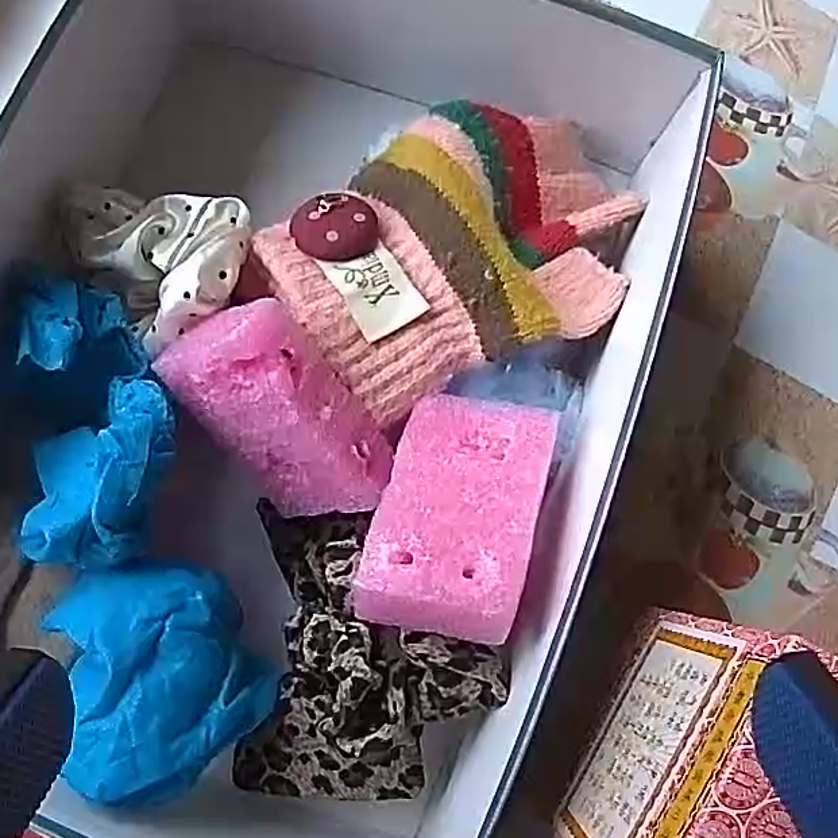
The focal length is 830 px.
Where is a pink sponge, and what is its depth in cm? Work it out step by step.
Pixel: (451, 533)
Opposite edges: (382, 498), (533, 533)
Span in pixels = √((533 - 382)² + (533 - 498)²) = 155 px
Actual span ≈ 4.2 cm
Distance = focal length · actual span / span in pixels = 830 · 4.2 / 155 = 22.5 cm
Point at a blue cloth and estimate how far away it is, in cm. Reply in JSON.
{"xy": [166, 686], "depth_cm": 21.9}
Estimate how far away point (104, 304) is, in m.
0.26
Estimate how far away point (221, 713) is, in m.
0.23
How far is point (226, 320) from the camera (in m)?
0.23
